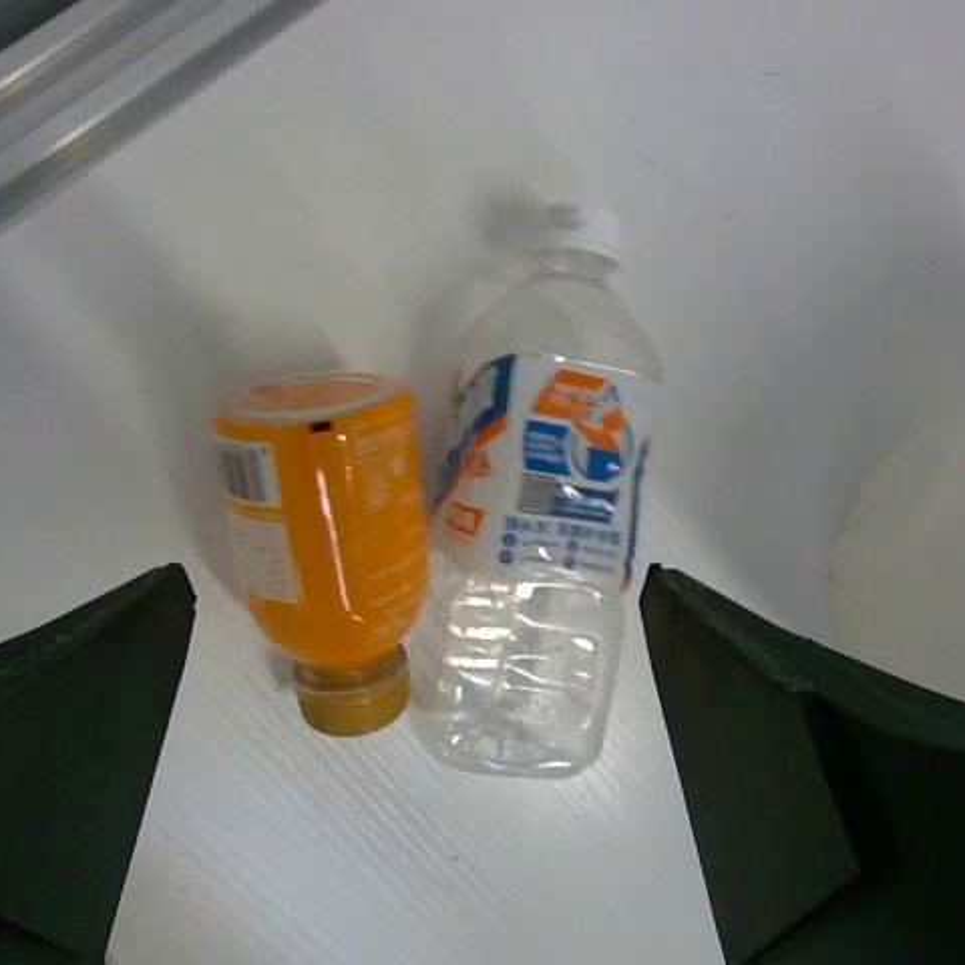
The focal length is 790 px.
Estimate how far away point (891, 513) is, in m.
0.33
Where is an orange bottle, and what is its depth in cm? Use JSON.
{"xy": [318, 457], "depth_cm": 22.1}
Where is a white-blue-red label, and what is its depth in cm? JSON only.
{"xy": [547, 441], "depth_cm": 24.9}
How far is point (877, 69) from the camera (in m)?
0.35
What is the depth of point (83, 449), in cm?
27.0
